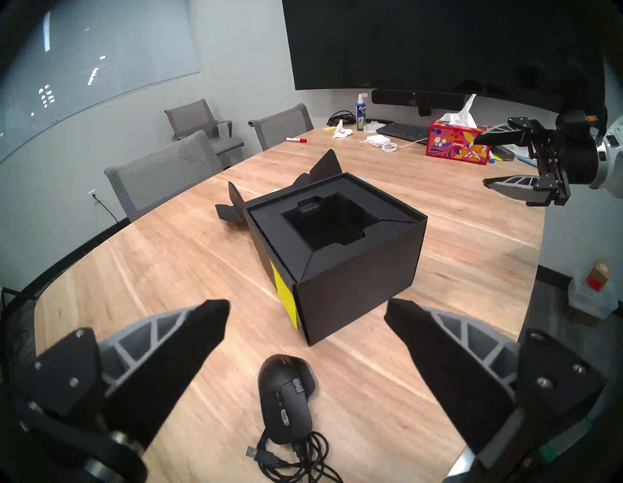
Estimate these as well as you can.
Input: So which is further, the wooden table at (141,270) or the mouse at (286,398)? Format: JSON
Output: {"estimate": "wooden table"}
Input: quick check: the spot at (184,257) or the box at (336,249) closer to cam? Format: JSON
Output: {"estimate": "box at (336,249)"}
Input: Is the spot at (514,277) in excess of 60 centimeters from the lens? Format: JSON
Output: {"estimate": false}
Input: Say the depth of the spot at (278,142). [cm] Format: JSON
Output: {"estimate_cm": 129.0}
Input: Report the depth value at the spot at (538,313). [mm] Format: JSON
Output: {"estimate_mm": 1045}
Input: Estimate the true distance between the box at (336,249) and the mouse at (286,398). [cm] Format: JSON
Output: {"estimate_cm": 19.6}
